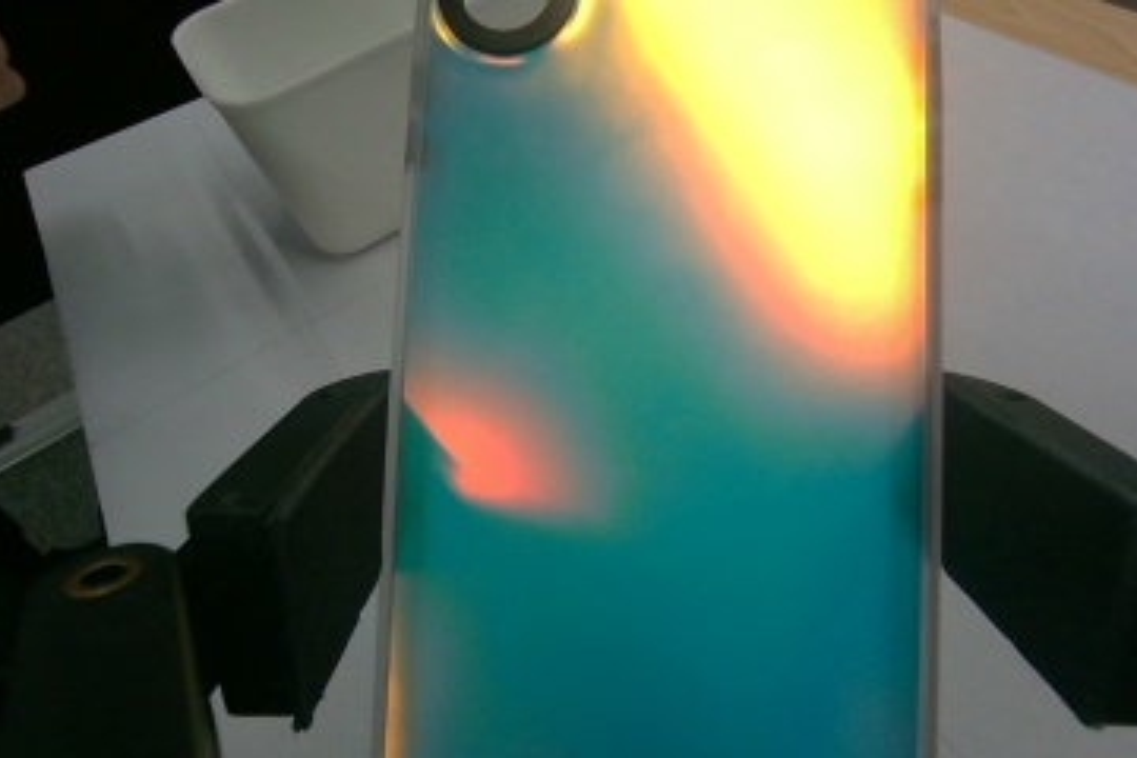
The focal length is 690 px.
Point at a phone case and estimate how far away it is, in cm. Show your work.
Pixel: (655, 592)
Opposite edges: (396, 379), (930, 379)
Size in pixels = 930 - 396 = 534 px
Actual size ≈ 6.3 cm
Depth = focal length · actual size / size in pixels = 690 · 6.3 / 534 = 8.1 cm
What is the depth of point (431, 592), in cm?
7.9
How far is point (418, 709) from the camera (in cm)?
7.8
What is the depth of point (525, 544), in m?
0.080
